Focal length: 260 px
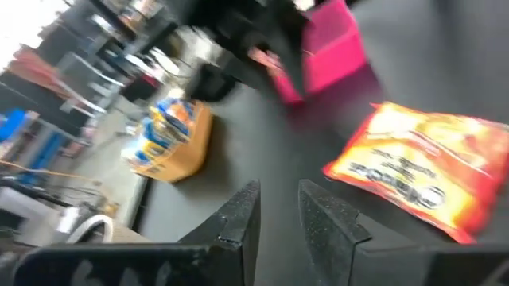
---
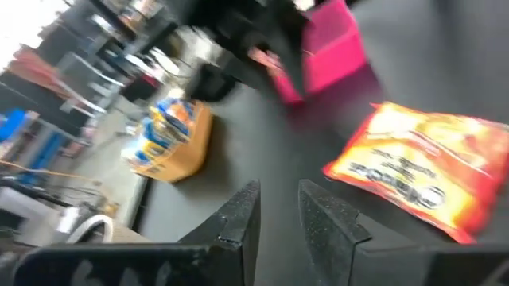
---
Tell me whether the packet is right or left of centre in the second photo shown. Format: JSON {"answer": "right"}
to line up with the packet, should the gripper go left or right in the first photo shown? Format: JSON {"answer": "right"}
